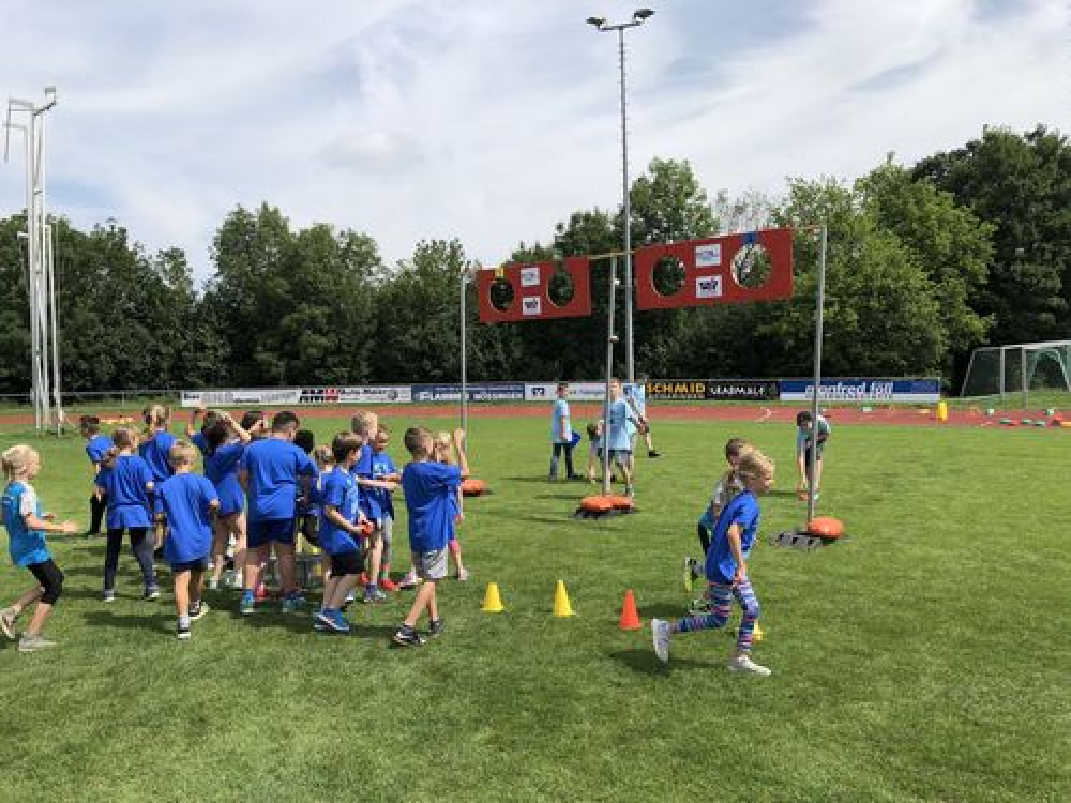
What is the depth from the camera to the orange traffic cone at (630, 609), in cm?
713.7
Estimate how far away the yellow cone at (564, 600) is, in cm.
752.5
